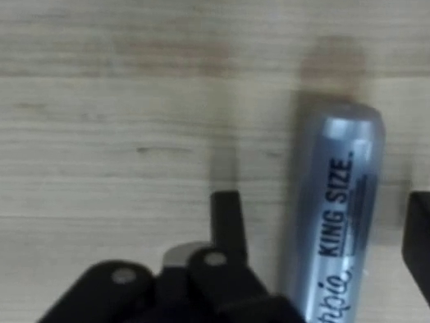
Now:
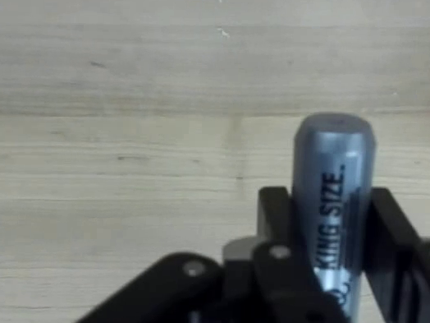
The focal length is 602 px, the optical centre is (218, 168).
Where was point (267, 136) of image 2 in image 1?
[410, 114]
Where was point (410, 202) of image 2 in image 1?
out of view
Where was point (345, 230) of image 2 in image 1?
moved
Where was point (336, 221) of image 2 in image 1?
moved
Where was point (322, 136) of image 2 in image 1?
moved
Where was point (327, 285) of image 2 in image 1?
moved
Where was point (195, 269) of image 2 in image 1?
on the gripper
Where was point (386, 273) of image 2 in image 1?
on the gripper
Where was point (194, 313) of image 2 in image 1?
on the gripper
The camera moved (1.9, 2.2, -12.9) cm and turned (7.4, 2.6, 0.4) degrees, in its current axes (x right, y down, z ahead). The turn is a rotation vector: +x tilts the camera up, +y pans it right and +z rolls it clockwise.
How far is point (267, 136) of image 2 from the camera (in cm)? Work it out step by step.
Same point in image 1: (410, 114)
Lens distortion: small
With the camera's turn undone = (410, 114) rotated by (-7.4, -2.6, -0.4) degrees = (380, 191)
Disparity in x = 380 - 267 = 113 px
Pixels from centre = 380 - 218 = 162 px
Depth = (focal length * move right - pixels from centre * move ahead) / disparity = (602 * 1.9 - 162 * (-12.9)) / 113 = (1143.8 - (-2089.8)) / 113 = 3233.6 / 113 = 28.6 cm
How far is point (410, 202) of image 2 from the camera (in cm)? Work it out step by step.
Same point in image 1: out of view, so can't triangulate
Depth ≈ 30.7 cm
